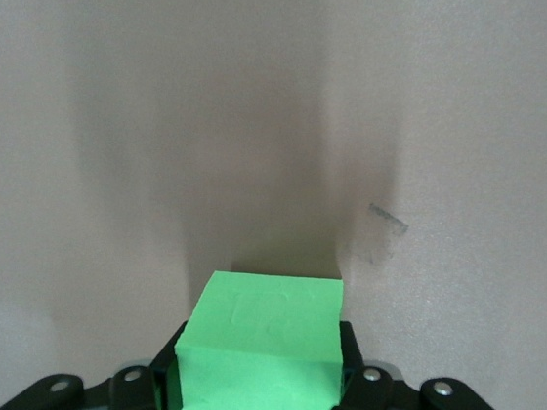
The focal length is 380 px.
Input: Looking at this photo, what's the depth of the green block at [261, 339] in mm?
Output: 127 millimetres
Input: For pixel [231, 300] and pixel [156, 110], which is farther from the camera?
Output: pixel [156, 110]
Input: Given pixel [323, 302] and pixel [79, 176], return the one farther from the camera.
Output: pixel [79, 176]
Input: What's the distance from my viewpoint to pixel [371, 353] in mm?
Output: 182 millimetres
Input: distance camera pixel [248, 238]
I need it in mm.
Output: 180 millimetres
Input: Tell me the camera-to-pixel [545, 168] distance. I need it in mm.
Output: 149 millimetres
